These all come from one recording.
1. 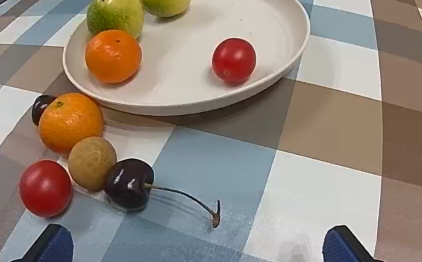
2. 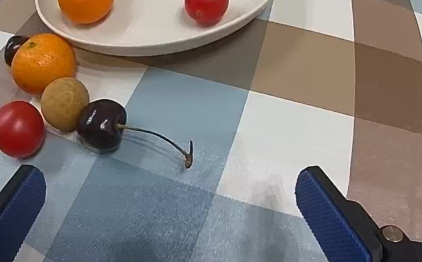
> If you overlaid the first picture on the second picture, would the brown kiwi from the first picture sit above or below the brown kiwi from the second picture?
Below.
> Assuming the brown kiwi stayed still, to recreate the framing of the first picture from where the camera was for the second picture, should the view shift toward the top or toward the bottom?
Toward the top.
